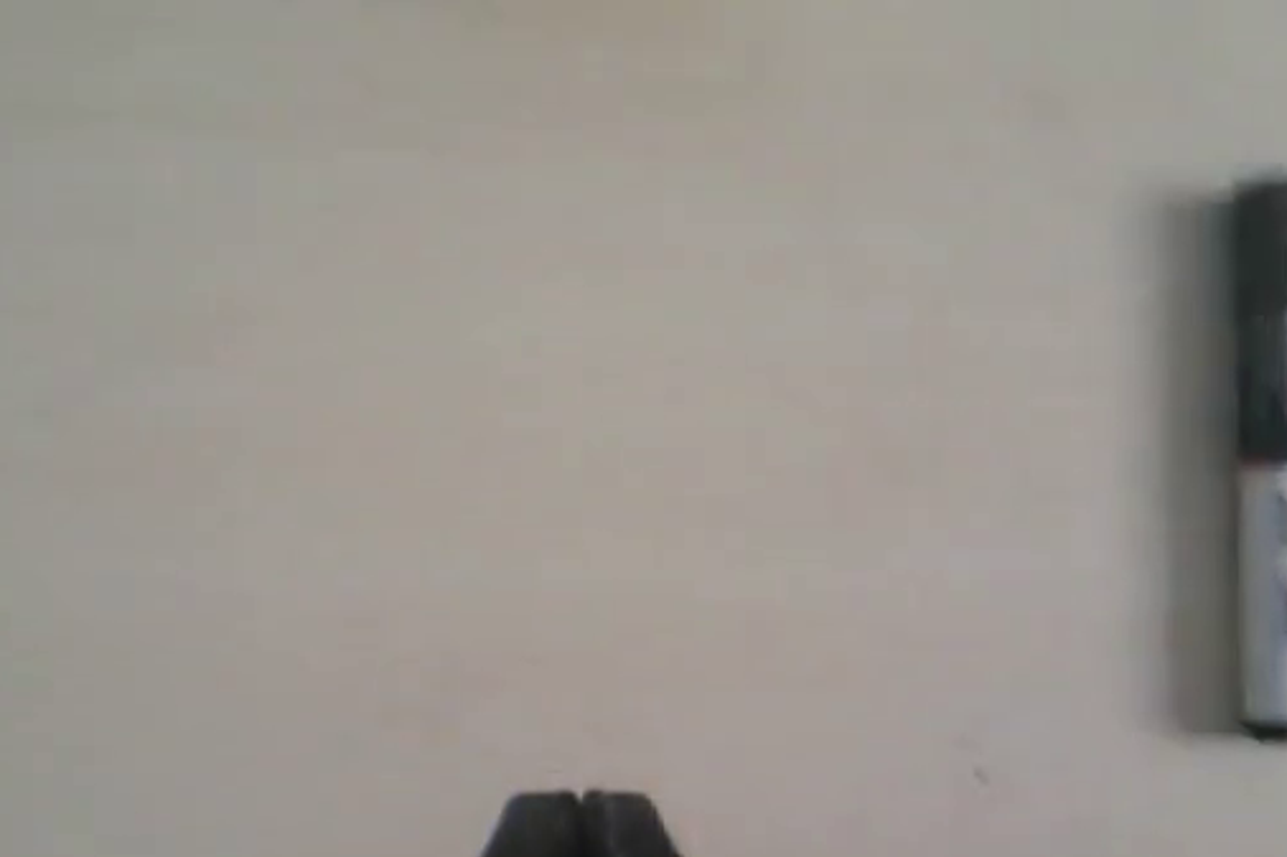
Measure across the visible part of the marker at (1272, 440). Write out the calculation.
Real size ≈ 14.4 cm
Opposite edges: (1265, 179), (1281, 741)
Size in the image = sqrt((1281 - 1265)^2 + (741 - 179)^2) = 562 px
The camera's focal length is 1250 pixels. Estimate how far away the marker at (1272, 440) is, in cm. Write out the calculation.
Distance = focal length * real size / size in the image = 1250 * 14.4 / 562 = 32.0 cm
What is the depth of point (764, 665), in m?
0.306
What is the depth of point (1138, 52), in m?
0.328
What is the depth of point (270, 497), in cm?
29.9
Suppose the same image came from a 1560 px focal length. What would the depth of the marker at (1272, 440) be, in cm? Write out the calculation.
Distance = focal length * real size / size in the image = 1560 * 14.4 / 562 = 40.0 cm
